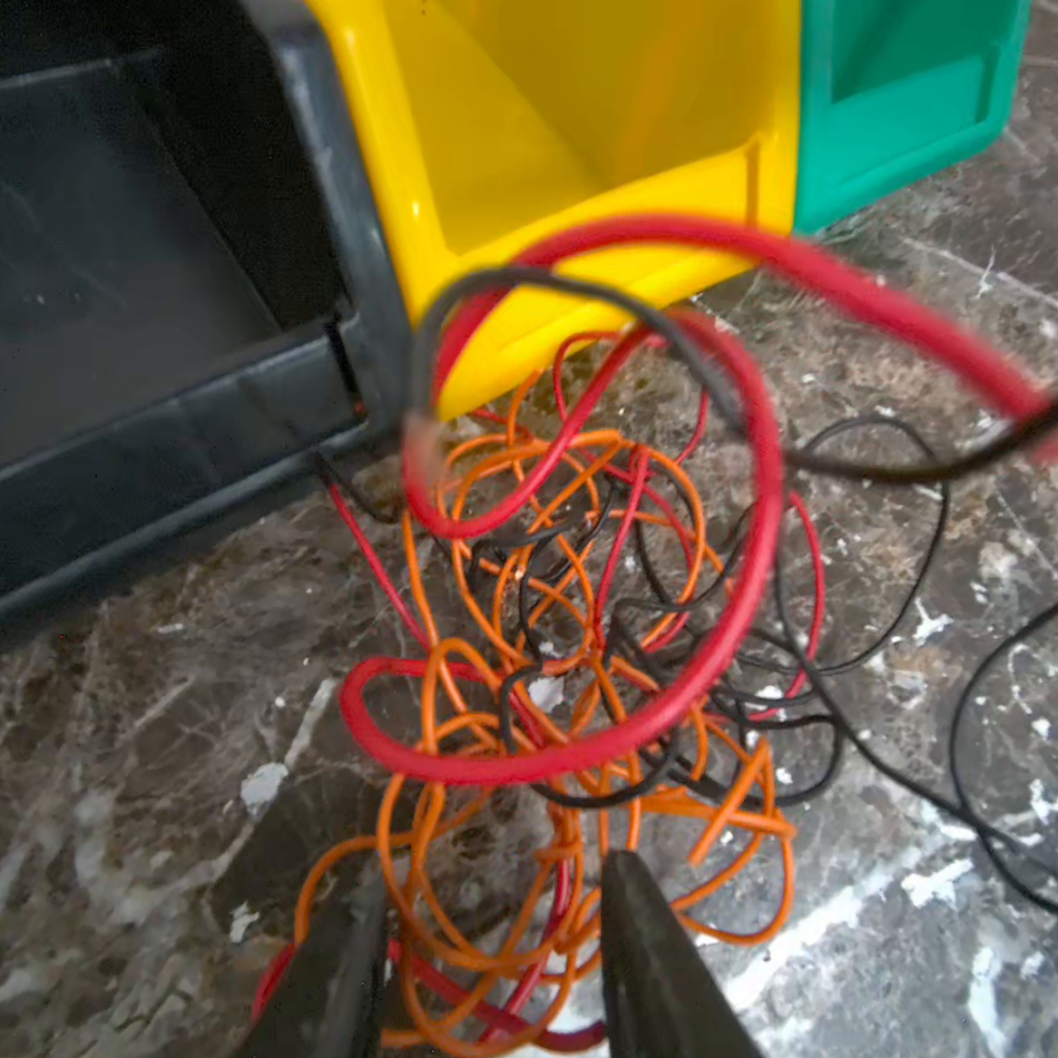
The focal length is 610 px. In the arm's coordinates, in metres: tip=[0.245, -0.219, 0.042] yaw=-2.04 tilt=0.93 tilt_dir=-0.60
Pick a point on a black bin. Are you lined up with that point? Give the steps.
Black bin: pixel (18, 311)
Spot straight below the gripper: (456, 888)
Gap right in the picture: about -0.115 m
Gap up in the picture: about 0.122 m
Picture right, in the arm's axes = (cos(yaw), sin(yaw)) = (cos(-2.04), sin(-2.04)) = (-0.452, -0.892)
Picture up, in the arm's axes = (-sin(yaw), cos(yaw)) = (0.892, -0.452)
Move = gap right * picture right + gap up * picture up = -0.115 * (-0.452, -0.892) + 0.122 * (0.892, -0.452) = (0.161, 0.047) m
Target = tip + move = (0.245, -0.219) + (0.161, 0.047) = (0.406, -0.172) m
Length of the move = sqrt(0.161^2 + 0.047^2) = 0.168 m
Lined up (within 0.02 m)? 0.168 >= 0.02, so no
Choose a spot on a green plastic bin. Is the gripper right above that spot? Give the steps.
Green plastic bin: pixel (871, 142)
Spot straight below the gripper: (456, 888)
Gap right in the picture: about 0.114 m
Gap up in the picture: about 0.184 m
Picture right, in the arm's axes = (cos(yaw), sin(yaw)) = (cos(-2.04), sin(-2.04)) = (-0.452, -0.892)
Picture up, in the arm's axes = (-sin(yaw), cos(yaw)) = (0.892, -0.452)
Move = gap right * picture right + gap up * picture up = 0.114 * (-0.452, -0.892) + 0.184 * (0.892, -0.452) = (0.113, -0.185) m
Target = tip + move = (0.245, -0.219) + (0.113, -0.185) = (0.358, -0.404) m
Length of the move = sqrt(0.113^2 + (-0.185)^2) = 0.217 m
Lined up (within 0.02 m)? 0.217 >= 0.02, so no
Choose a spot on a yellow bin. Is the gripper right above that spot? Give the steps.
Yellow bin: pixel (538, 115)
Spot straight below the gripper: (456, 888)
Gap right in the picture: about 0.023 m
Gap up in the picture: about 0.228 m
Picture right, in the arm's axes = (cos(yaw), sin(yaw)) = (cos(-2.04), sin(-2.04)) = (-0.452, -0.892)
Picture up, in the arm's axes = (-sin(yaw), cos(yaw)) = (0.892, -0.452)
Move = gap right * picture right + gap up * picture up = 0.023 * (-0.452, -0.892) + 0.228 * (0.892, -0.452) = (0.193, -0.124) m
Target = tip + move = (0.245, -0.219) + (0.193, -0.124) = (0.438, -0.343) m
Length of the move = sqrt(0.193^2 + (-0.124)^2) = 0.229 m
Lined up (within 0.02 m)? 0.229 >= 0.02, so no
